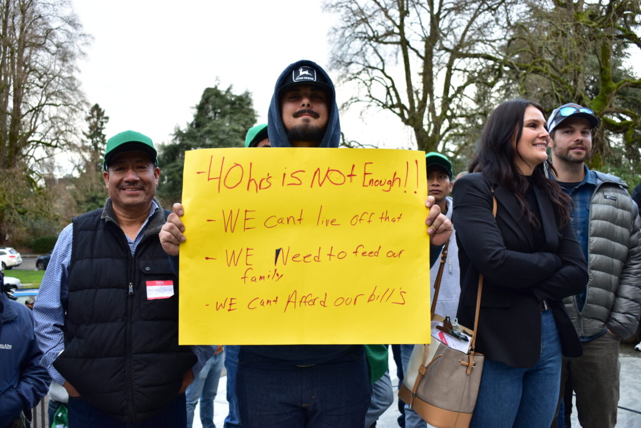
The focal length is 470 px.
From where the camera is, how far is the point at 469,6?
39.8 ft

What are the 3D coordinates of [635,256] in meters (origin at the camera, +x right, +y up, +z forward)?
(1.80, -0.24, 2.67)

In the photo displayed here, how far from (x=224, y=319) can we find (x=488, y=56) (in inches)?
458

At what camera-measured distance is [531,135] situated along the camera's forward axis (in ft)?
6.82

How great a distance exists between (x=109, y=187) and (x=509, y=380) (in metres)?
1.97

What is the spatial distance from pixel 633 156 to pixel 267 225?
359 inches

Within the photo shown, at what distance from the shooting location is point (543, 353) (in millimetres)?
1939

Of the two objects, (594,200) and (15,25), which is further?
(15,25)

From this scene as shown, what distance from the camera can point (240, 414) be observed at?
169cm

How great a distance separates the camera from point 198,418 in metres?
4.09

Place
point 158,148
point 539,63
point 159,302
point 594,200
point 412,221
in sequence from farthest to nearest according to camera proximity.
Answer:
point 158,148, point 539,63, point 594,200, point 159,302, point 412,221

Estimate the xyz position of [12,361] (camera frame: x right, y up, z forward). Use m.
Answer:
(-1.52, -0.73, 2.31)

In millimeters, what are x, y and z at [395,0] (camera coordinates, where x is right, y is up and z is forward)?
(2308, 6587, 14445)

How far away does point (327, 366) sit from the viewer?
1.67m

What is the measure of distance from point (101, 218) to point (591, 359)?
8.55 feet

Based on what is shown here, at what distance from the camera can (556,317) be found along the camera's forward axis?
2021 mm

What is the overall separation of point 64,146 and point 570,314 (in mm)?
21188

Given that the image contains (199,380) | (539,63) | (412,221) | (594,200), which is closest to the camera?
(412,221)

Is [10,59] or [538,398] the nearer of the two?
[538,398]

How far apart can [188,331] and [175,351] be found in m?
0.46

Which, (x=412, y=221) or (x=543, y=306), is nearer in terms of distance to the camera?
(x=412, y=221)

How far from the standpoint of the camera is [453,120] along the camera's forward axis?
13945mm

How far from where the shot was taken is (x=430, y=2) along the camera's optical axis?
547 inches
